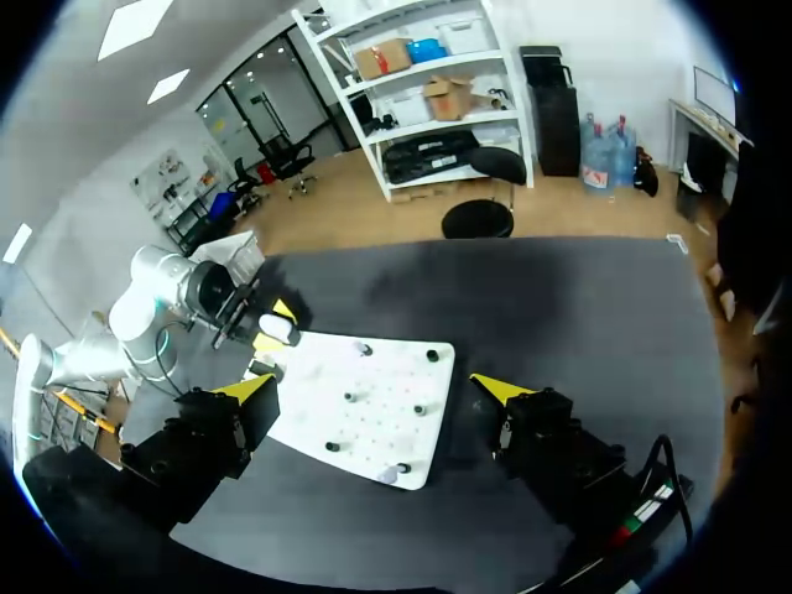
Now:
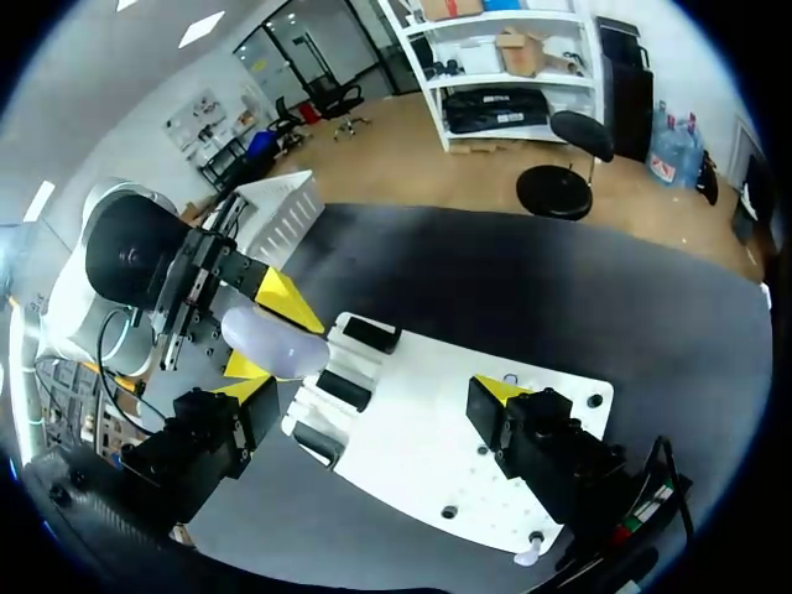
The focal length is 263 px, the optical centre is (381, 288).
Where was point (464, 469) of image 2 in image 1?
[341, 414]
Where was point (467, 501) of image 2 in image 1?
[345, 439]
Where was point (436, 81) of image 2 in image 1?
[374, 136]
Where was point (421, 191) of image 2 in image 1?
[366, 242]
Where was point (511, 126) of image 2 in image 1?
[446, 169]
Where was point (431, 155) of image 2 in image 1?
[375, 206]
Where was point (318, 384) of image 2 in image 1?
[251, 369]
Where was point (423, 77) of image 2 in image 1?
[362, 134]
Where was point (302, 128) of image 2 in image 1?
[259, 188]
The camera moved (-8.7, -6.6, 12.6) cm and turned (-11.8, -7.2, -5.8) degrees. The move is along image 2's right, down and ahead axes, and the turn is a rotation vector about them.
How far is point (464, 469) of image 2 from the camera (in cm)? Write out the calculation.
Match in image 1: (341, 414)
Lens distortion: too large to triangulate
Depth by eye ≈ 16.6 cm
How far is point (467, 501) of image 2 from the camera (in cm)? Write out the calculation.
Match in image 1: (345, 439)
Lens distortion: too large to triangulate
Depth by eye ≈ 14.8 cm
